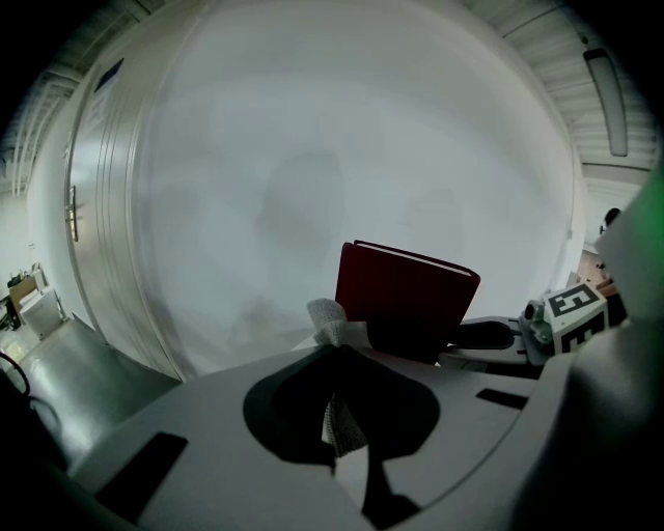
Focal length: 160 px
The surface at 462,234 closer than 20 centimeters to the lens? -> nope
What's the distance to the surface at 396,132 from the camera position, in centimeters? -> around 32.5 centimeters
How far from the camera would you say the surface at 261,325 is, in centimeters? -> around 45.7 centimeters
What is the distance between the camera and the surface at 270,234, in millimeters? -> around 381 millimeters
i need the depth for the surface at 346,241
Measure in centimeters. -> around 40.5 centimeters
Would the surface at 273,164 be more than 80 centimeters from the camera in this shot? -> nope
